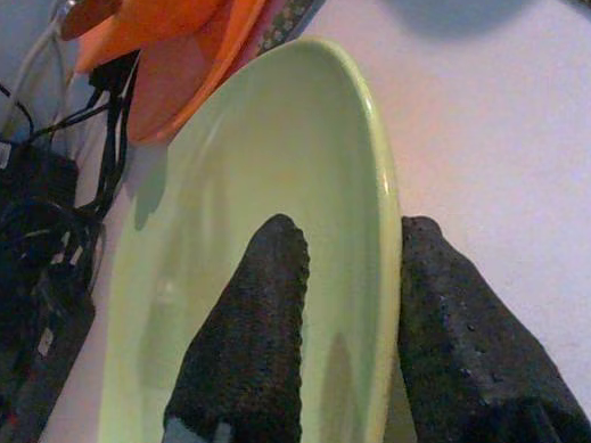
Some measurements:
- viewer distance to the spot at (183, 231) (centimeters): 22.5
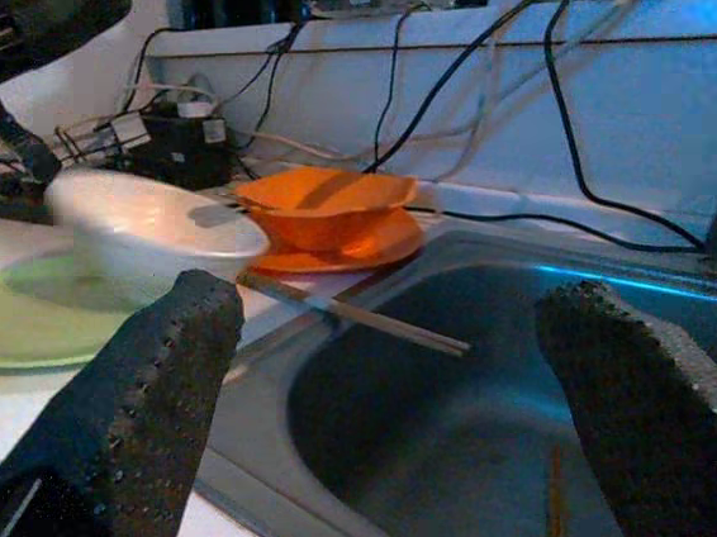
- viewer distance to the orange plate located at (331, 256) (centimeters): 50.0
